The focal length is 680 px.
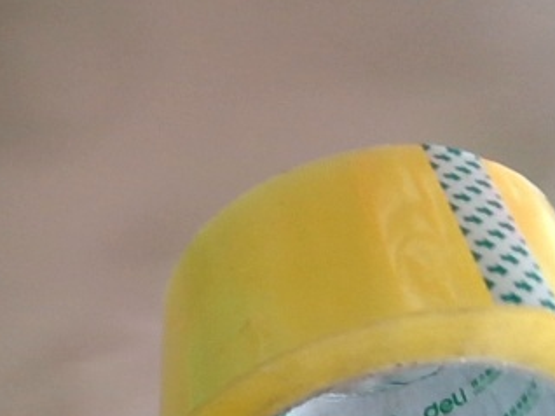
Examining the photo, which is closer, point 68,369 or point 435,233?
point 435,233

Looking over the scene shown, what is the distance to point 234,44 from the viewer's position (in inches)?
19.14

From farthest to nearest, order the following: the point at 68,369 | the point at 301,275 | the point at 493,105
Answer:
the point at 493,105 > the point at 68,369 > the point at 301,275

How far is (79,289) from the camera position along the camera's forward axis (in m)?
0.567

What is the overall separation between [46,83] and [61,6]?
53 millimetres

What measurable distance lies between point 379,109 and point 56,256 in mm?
303

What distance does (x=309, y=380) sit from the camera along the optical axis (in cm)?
11.9

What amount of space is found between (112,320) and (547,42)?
1.590ft

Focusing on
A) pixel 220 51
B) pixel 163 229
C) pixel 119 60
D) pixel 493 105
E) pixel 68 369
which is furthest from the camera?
pixel 493 105

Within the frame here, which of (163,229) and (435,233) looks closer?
(435,233)

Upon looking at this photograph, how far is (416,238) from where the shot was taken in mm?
124

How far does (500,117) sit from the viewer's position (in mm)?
698

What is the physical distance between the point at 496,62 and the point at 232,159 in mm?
271

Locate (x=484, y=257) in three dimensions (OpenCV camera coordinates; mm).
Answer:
(37, 9, 122)

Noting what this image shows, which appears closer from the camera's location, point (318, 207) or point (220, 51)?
point (318, 207)

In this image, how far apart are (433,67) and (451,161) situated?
1.594ft

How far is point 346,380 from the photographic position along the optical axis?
121 millimetres

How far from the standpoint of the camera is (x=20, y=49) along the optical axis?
1.350 feet

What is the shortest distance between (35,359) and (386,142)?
0.378 m

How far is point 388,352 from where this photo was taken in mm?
116

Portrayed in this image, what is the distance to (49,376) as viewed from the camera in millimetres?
621

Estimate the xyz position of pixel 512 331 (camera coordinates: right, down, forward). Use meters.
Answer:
(0.040, 0.021, 0.117)

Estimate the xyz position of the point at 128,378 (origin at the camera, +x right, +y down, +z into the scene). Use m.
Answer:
(-0.154, 0.175, 0.683)
